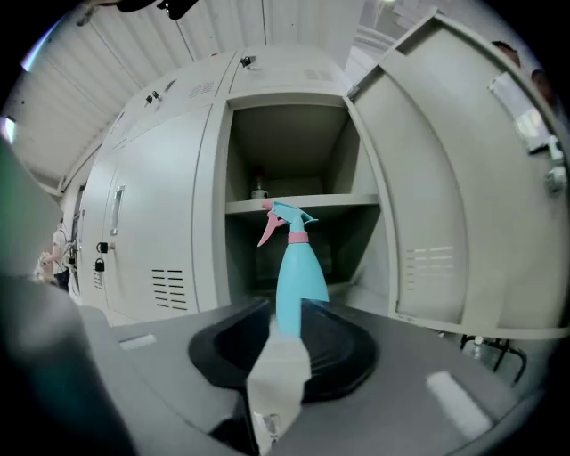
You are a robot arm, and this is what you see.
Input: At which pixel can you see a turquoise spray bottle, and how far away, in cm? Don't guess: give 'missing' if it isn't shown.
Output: (294,268), 17.5 cm
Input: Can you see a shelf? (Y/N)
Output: Y.
